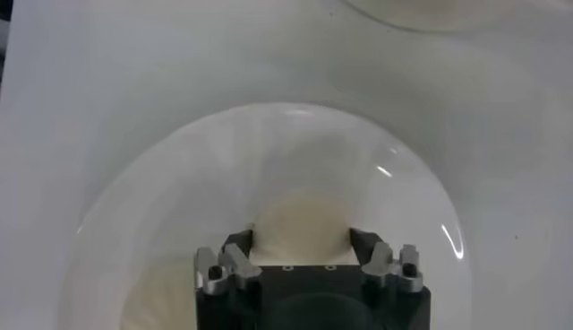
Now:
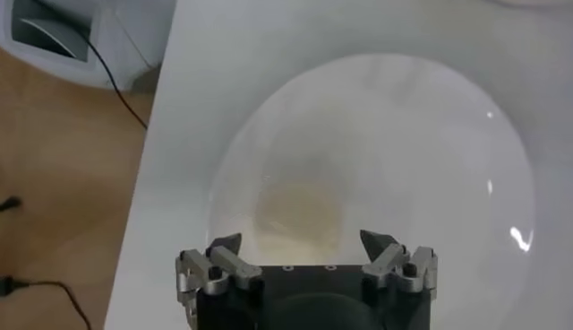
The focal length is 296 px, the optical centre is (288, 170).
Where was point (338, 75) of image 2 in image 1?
[211, 135]
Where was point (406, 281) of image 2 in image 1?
on the gripper
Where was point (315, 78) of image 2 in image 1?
[181, 141]
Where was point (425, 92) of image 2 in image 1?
[324, 142]
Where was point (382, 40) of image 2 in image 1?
[272, 83]
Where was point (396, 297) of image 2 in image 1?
on the gripper
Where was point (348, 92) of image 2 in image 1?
[229, 152]
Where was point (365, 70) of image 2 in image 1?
[244, 125]
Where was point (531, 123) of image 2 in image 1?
[459, 161]
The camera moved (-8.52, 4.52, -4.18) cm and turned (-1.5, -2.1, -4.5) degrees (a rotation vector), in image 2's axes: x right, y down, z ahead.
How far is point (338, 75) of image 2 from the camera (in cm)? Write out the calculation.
Same point in image 1: (211, 135)
Lens distortion: small
Without the rotation = (211, 135) rotated by (1.5, 2.1, 4.5) degrees = (225, 122)
Parallax in x = 225 − 338 = -113 px
Pixels from centre = 225 − 288 = -63 px
Depth = (focal length × move right − pixels from centre × move ahead) / parallax = (296 × (-8.52) − (-63) × (-4.18)) / (-113) = (-2521.92 − 263.34) / (-113) = -2785.26 / (-113) = 24.6 cm
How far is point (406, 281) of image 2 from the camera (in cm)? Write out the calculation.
Same point in image 1: it moves with the camera, so can't triangulate
Depth ≈ 14.6 cm
